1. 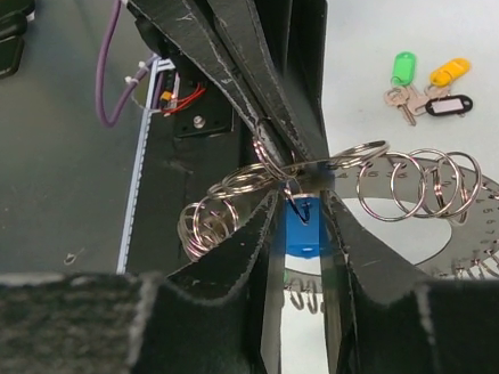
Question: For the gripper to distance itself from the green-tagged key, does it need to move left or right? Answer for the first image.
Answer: left

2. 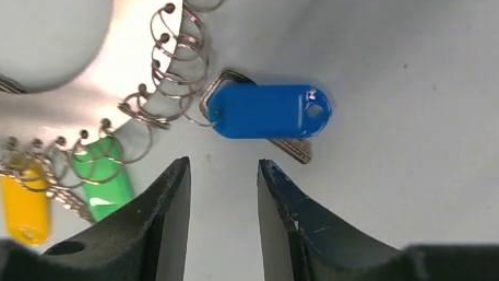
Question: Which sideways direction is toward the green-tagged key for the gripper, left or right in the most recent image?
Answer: left

